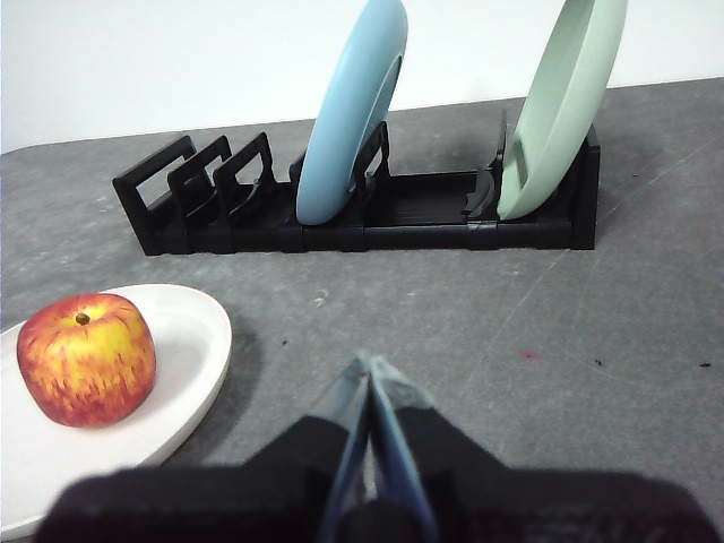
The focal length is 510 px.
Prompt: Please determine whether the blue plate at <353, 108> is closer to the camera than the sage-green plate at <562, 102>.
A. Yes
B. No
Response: B

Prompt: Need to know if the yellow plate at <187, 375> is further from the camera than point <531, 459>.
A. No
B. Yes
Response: B

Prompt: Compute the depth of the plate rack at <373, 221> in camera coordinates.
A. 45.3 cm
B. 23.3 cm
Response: A

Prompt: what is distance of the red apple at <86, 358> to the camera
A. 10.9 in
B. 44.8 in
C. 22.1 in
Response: A

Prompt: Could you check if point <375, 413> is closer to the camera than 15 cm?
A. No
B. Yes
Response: B

